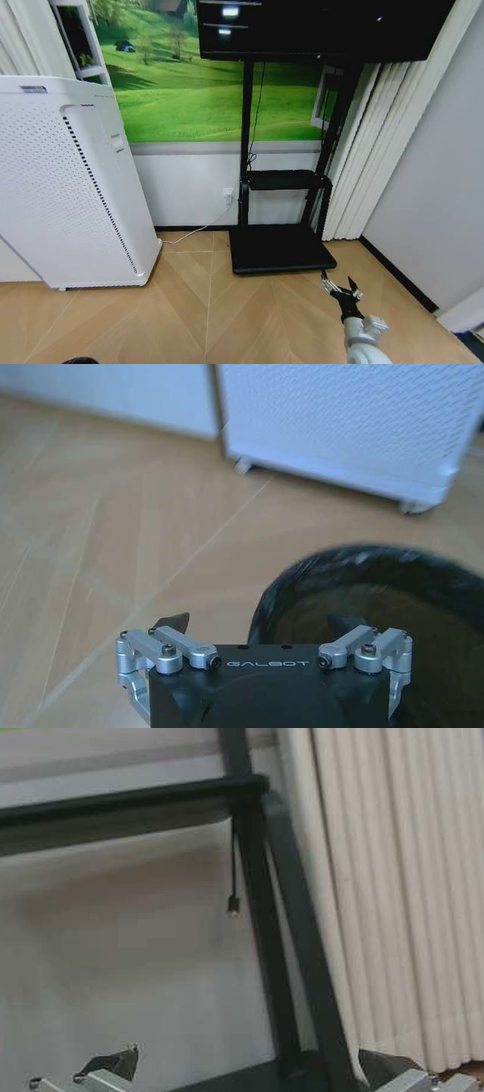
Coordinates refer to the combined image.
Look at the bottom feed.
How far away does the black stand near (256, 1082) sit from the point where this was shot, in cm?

approximately 83.4 centimeters

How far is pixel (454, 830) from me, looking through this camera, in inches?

approximately 34.0 inches

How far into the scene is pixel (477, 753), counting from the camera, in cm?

approximately 87.2 centimeters

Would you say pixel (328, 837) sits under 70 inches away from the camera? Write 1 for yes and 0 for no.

1

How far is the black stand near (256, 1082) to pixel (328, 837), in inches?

approximately 18.0 inches

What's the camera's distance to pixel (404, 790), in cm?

approximately 84.0 centimeters

